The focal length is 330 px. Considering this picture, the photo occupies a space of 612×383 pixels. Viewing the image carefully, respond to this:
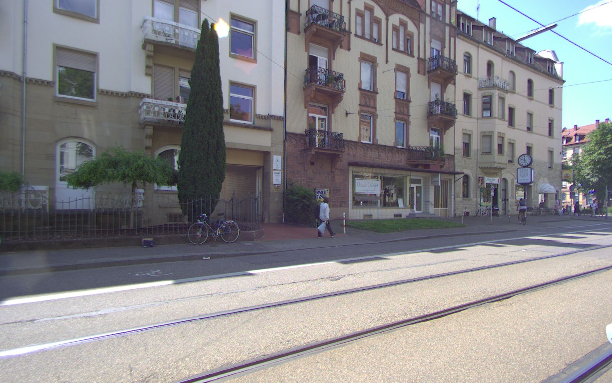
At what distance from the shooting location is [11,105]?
12595 millimetres

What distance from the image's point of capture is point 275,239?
11.7 m

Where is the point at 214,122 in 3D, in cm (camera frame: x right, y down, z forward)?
(-318, -228, 1132)

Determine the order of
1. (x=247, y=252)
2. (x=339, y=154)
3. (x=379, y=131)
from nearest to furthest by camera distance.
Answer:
(x=247, y=252), (x=339, y=154), (x=379, y=131)

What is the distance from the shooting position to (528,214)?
3053cm

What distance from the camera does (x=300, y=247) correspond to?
1042 cm

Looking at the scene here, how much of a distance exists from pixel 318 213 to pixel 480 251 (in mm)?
5709

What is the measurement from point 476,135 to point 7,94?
31802 mm

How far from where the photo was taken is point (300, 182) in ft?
64.6

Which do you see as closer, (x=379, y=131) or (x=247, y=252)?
(x=247, y=252)

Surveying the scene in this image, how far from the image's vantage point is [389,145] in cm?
2380

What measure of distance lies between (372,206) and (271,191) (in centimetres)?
804

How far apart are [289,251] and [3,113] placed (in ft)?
39.7

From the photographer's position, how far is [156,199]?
1506 cm

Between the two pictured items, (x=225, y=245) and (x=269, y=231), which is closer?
(x=225, y=245)

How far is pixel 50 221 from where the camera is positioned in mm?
10689

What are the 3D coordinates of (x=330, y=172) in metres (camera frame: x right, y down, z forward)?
(1.57, -1.14, 20.94)

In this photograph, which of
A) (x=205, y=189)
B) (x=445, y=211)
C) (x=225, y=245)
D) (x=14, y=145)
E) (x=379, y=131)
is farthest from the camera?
(x=445, y=211)

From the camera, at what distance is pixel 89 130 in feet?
46.1

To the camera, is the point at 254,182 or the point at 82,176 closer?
the point at 82,176

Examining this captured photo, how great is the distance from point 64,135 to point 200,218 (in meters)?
8.20

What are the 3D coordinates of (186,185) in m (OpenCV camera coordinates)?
(-3.98, -0.21, 10.92)

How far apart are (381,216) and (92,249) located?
15397mm
